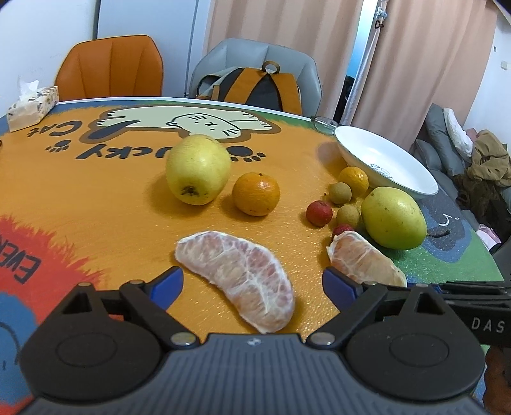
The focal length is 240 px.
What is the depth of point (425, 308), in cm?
7.4
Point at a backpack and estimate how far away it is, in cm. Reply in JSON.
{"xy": [261, 88], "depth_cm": 69.7}
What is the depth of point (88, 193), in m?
0.203
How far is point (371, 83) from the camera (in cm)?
135.5
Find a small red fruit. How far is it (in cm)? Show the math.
Pixel: (318, 214)
Opposite edges: (310, 222), (328, 204)
Apparent span = √((328 − 310)² + (222 − 204)²) = 25 px
Actual span ≈ 2.5 cm
Distance from the camera = focal length × actual span ÷ apparent span = 240 × 2.5 ÷ 25 = 24.0 cm
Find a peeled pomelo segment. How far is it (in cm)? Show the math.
Pixel: (251, 277)
Opposite edges: (224, 292), (264, 247)
Apparent span = √((264 − 224)² + (292 − 247)²) = 60 px
Actual span ≈ 4.2 cm
Distance from the camera = focal length × actual span ÷ apparent span = 240 × 4.2 ÷ 60 = 16.8 cm
